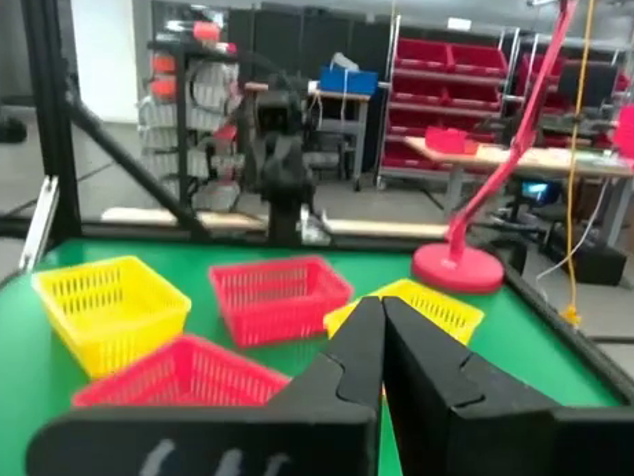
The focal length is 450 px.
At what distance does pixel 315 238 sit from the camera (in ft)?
2.582

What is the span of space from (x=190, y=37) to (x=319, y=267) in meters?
2.476

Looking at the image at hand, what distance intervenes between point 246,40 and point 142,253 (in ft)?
11.944

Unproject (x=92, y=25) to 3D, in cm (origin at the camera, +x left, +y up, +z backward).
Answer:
(224.7, 213.3, -455.8)

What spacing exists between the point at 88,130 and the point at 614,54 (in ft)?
15.229

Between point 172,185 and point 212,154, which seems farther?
point 172,185

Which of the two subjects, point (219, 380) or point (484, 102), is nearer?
point (219, 380)

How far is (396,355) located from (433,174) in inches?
166.98

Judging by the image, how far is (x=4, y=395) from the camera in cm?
40.5

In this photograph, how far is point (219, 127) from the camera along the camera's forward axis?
102.93 inches

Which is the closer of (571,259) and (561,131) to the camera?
(571,259)

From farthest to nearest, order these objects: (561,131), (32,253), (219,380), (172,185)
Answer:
(561,131)
(172,185)
(32,253)
(219,380)

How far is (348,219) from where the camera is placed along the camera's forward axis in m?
3.476

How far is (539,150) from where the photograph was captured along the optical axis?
267.5 cm

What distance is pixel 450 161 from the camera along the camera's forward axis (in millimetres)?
2286

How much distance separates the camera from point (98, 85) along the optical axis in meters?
4.749

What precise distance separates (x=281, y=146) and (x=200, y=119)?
2.201m

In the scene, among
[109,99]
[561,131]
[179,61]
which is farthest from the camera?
[109,99]

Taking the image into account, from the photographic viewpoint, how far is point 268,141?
57.8cm

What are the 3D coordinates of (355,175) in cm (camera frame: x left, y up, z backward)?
(-37.3, 60.1, -430.2)

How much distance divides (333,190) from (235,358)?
153.27 inches

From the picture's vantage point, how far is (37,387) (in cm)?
41.7

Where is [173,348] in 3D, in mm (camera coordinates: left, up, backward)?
(127, -98, -402)
